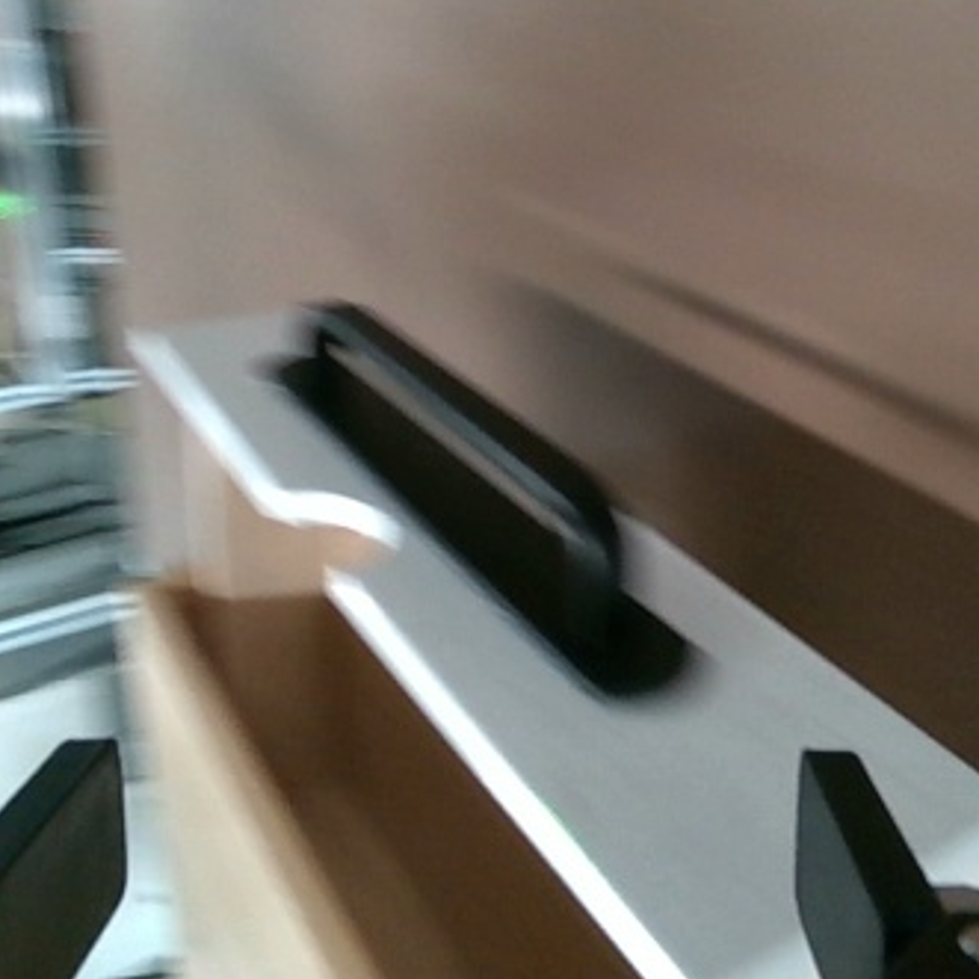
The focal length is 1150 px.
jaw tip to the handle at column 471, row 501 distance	6.1 in
